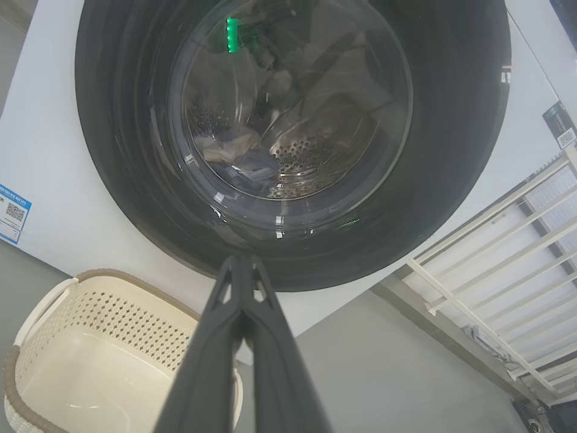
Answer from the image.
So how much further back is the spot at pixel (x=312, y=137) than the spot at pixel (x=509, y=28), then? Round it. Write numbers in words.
twelve centimetres
